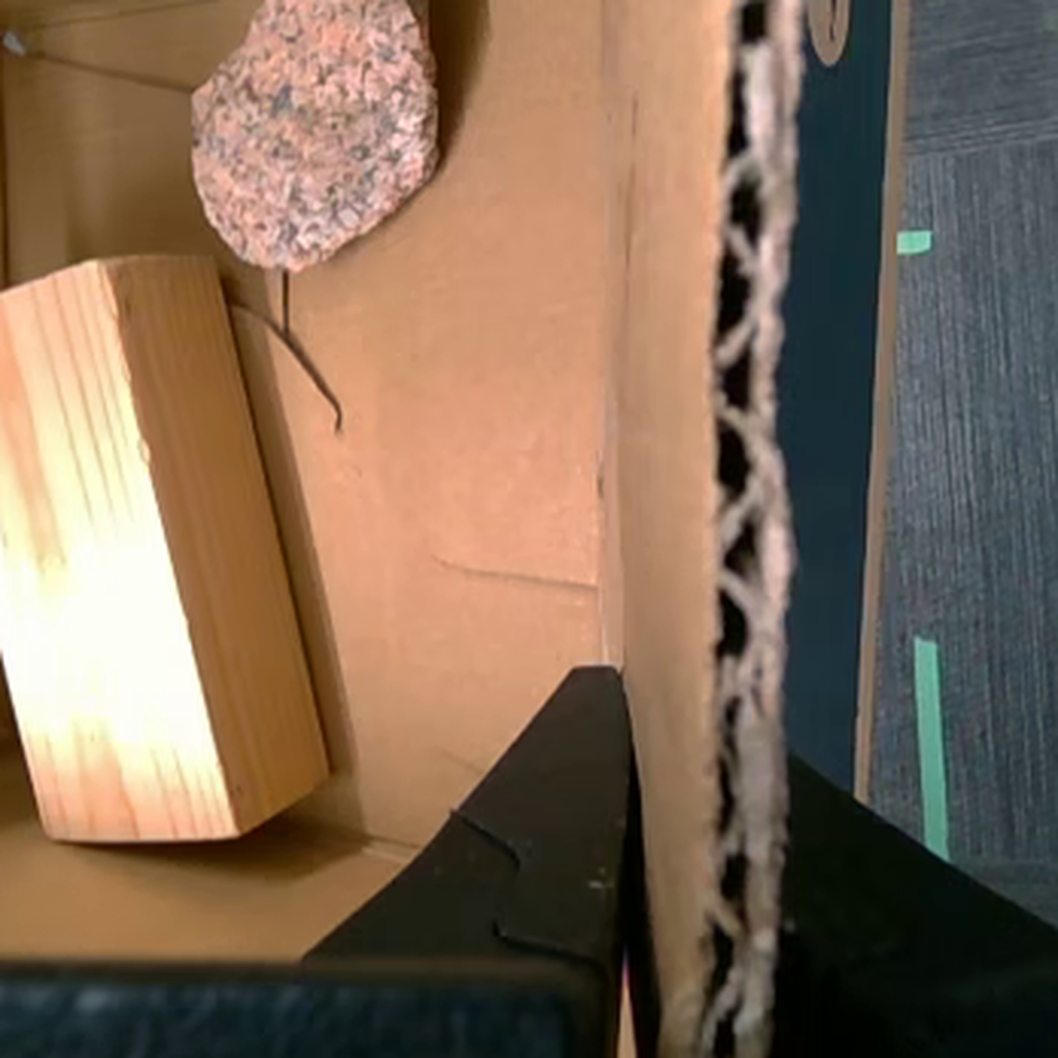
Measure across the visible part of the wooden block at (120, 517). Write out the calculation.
Real span ≈ 12.1 cm
Endpoints: (64, 272), (194, 838)
Apparent span = sqrt((194 - 64)^2 + (838 - 272)^2) = 581 px
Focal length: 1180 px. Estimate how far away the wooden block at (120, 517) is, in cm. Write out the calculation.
Distance = focal length * real span / apparent span = 1180 * 12.1 / 581 = 24.6 cm
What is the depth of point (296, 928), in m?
0.23
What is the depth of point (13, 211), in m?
0.29
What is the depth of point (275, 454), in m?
0.27
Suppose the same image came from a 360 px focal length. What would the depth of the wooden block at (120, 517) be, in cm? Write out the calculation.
Distance = focal length * real span / apparent span = 360 * 12.1 / 581 = 7.5 cm
